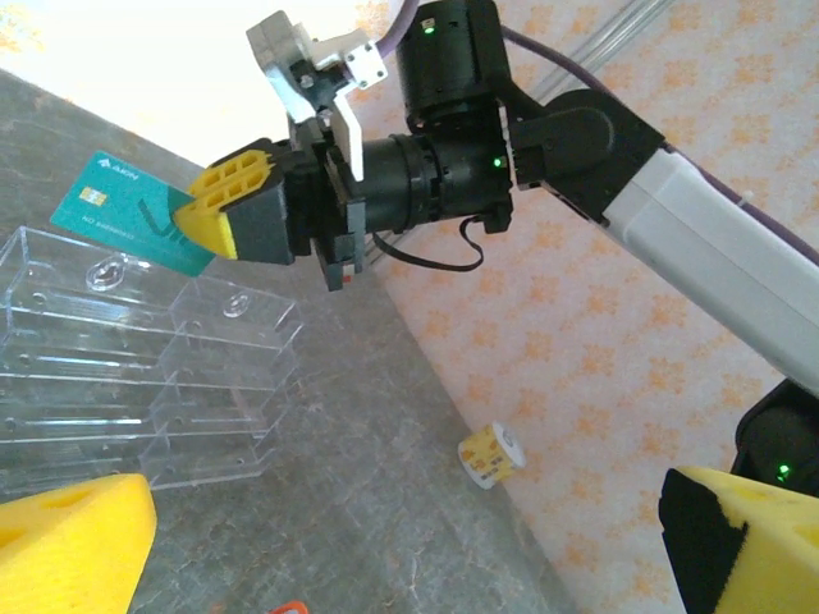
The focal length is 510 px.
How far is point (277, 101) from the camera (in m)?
0.65
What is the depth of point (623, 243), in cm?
30.4
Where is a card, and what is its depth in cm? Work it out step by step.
Position in the image: (126, 212)
Opposite edges: (124, 253), (160, 180)
Span in pixels = sqrt((160 - 124)^2 + (253 - 180)^2) = 81 px
Real span ≈ 4.7 cm
Distance from the camera = focal length * real span / span in pixels = 510 * 4.7 / 81 = 29.6 cm
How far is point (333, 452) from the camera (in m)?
0.49
